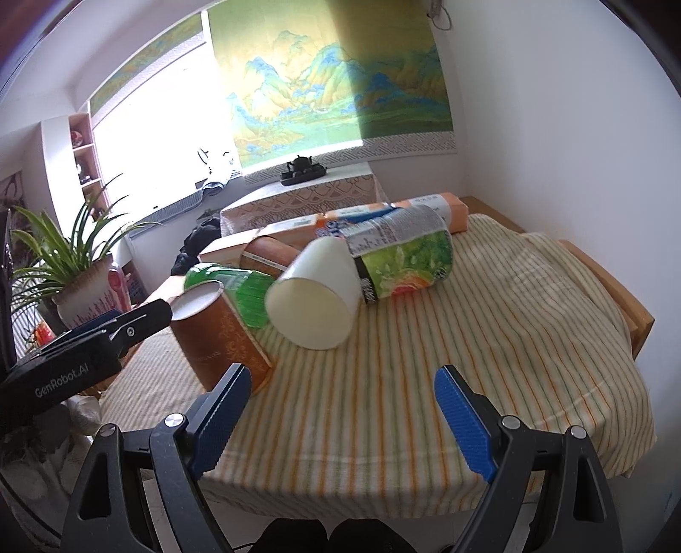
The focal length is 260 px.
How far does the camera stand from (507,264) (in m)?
0.271

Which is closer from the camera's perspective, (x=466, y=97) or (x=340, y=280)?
(x=340, y=280)

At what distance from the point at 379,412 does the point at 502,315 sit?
146mm

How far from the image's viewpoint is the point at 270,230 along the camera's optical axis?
0.436 metres

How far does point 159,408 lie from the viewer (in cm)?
19.2

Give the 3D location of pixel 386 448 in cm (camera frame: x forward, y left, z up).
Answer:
(14.1, -2.8, -9.5)

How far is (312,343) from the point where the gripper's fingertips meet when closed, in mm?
102

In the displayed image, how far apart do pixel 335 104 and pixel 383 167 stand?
537 mm

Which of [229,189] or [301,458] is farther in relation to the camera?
[229,189]

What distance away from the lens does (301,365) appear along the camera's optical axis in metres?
0.218

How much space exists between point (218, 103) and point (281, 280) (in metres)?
2.020

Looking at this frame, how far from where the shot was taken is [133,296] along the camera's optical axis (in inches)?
82.03

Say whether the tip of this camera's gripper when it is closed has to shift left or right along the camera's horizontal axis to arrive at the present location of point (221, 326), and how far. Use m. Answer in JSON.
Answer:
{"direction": "left", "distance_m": 0.087}

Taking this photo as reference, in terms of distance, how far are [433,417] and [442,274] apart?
5.56 inches

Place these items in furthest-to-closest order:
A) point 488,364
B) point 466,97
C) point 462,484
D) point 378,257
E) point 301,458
point 466,97
point 378,257
point 488,364
point 301,458
point 462,484

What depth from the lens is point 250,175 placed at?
5.302 ft

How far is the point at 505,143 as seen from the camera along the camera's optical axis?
97.0 cm

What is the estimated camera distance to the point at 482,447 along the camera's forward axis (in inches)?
2.43

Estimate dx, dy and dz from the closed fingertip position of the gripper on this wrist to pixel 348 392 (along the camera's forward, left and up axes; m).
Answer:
(0.056, -0.004, -0.036)

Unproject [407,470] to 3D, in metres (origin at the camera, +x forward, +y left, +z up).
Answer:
(0.125, -0.038, -0.103)

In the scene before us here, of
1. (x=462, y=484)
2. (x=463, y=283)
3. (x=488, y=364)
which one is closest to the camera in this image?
(x=462, y=484)

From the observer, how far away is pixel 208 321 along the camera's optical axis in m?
0.165

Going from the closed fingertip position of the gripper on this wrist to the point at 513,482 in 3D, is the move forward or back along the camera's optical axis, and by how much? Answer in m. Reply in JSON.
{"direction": "back", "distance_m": 0.088}

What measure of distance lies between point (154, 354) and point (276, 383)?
19.6 cm

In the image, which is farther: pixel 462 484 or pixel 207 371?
pixel 207 371

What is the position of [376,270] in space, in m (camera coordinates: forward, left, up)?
(0.229, -0.031, 0.021)

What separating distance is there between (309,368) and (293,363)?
1.6cm
